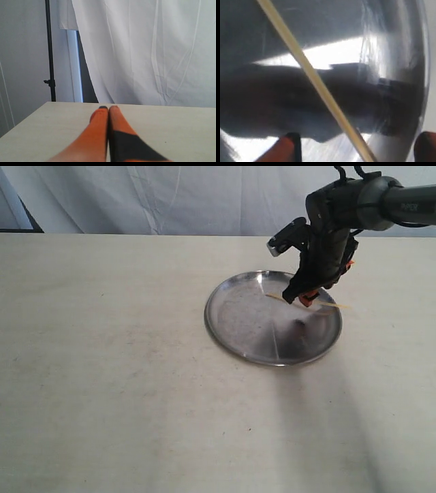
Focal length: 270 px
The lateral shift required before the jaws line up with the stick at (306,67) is 1.1 inches to the left.
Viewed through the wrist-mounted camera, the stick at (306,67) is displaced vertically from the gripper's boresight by 1.2 inches up.
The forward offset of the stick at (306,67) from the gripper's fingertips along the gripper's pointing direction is 1.2 inches.
